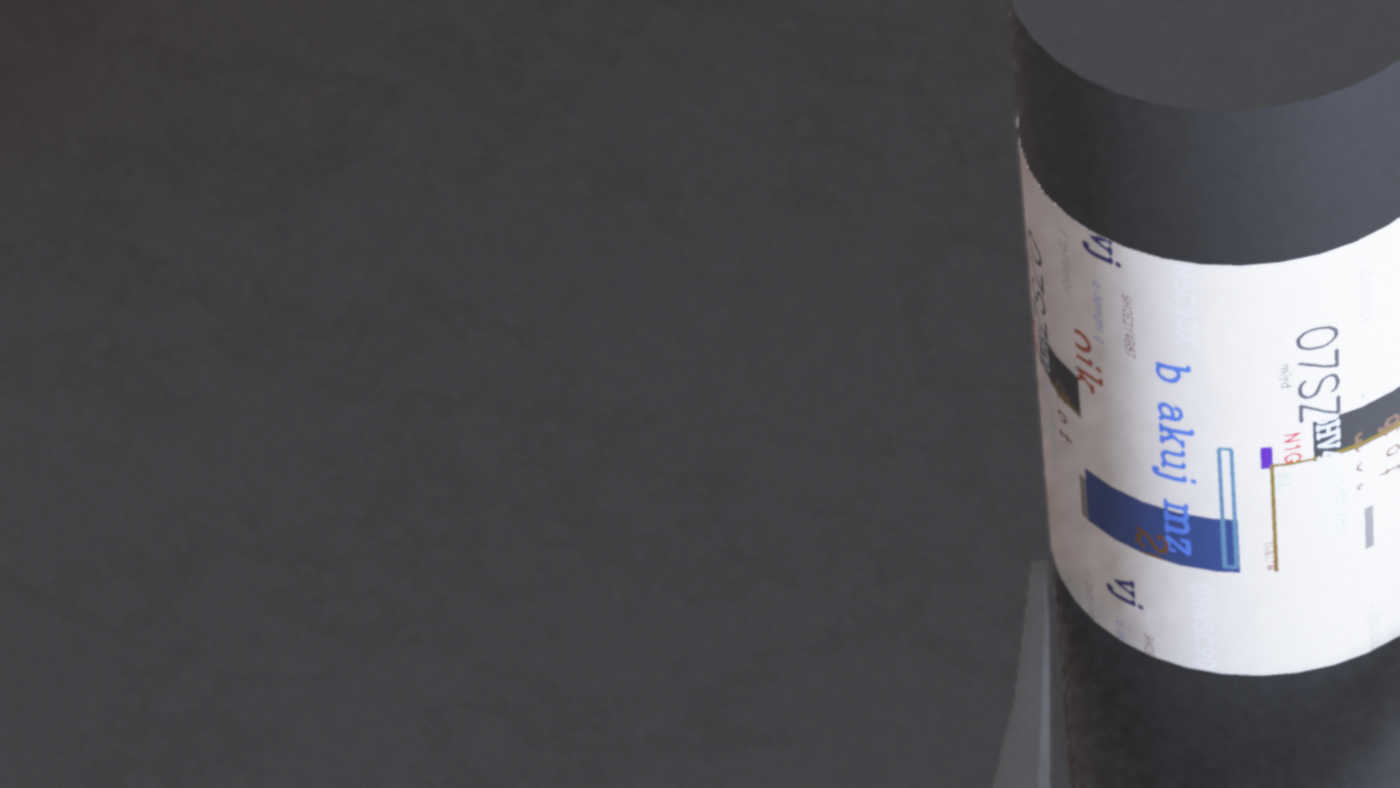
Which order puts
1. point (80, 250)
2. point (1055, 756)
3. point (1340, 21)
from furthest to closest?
1. point (80, 250)
2. point (1055, 756)
3. point (1340, 21)

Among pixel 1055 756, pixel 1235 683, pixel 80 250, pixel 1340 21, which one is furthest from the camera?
pixel 80 250

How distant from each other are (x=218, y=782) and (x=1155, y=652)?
130.3 centimetres

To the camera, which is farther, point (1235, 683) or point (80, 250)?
point (80, 250)

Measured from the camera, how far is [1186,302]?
3.865ft

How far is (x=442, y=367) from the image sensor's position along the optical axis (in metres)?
2.76

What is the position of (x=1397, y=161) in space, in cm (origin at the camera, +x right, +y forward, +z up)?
(13.3, 116.3, 4.4)

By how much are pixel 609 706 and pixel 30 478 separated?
0.913ft

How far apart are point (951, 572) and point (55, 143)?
1.584 feet

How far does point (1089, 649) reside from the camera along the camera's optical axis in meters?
1.27

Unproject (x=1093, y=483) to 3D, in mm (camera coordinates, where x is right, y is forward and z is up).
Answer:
(79, 1232, -18)

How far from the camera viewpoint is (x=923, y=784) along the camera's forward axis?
2.58 metres

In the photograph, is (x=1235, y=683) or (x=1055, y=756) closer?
(x=1235, y=683)

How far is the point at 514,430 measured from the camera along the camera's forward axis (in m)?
2.73

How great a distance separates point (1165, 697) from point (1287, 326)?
4.46 inches

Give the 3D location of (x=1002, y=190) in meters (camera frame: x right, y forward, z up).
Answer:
(0.145, 2.932, 0.098)

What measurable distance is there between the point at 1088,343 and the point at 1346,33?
0.293 ft

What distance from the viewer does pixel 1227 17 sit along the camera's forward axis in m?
1.16

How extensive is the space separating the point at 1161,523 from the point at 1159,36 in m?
0.12

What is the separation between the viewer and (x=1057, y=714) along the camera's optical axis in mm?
2629

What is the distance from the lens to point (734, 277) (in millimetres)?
2846

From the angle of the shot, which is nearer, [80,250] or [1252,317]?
[1252,317]

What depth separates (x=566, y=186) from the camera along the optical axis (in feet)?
9.46
